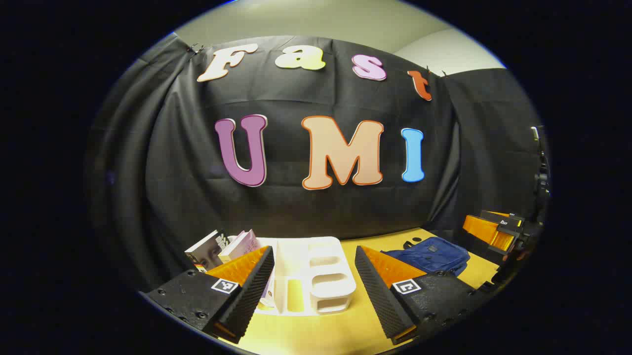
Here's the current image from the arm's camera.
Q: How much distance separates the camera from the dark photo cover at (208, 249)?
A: It's 26.0 centimeters away.
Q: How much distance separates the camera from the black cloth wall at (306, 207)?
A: It's 63.4 centimeters away.
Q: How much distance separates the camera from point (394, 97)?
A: It's 57.5 centimeters away.
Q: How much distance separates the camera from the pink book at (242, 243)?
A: It's 29.9 centimeters away.
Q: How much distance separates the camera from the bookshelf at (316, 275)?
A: It's 28.3 centimeters away.
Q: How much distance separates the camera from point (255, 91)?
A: It's 51.0 centimeters away.
